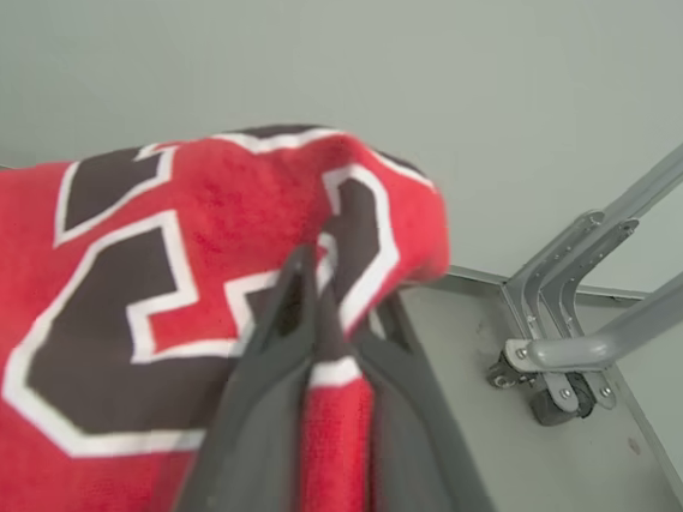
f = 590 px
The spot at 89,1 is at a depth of 43.9 cm.
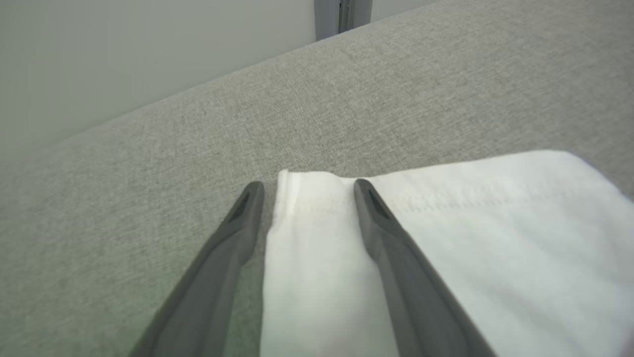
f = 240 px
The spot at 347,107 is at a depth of 11.1 cm.
